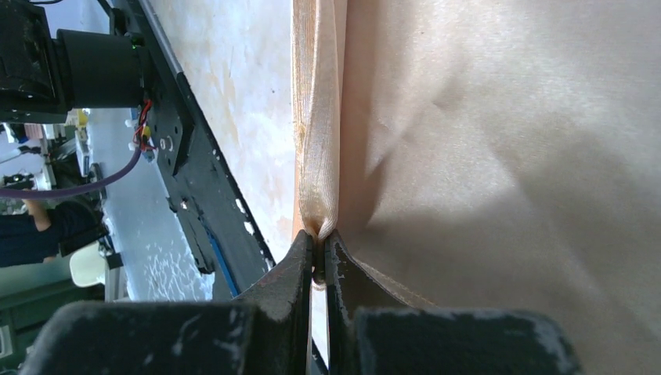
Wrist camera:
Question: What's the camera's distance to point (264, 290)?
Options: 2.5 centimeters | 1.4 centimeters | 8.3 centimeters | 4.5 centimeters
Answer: 8.3 centimeters

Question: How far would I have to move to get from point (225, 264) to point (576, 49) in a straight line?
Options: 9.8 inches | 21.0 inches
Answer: 9.8 inches

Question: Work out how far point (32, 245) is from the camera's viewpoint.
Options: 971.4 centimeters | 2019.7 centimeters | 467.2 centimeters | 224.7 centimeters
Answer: 224.7 centimeters

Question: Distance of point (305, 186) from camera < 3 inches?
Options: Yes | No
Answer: No

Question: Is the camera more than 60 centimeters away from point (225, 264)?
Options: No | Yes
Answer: No

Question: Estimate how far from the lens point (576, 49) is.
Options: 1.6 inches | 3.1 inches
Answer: 3.1 inches

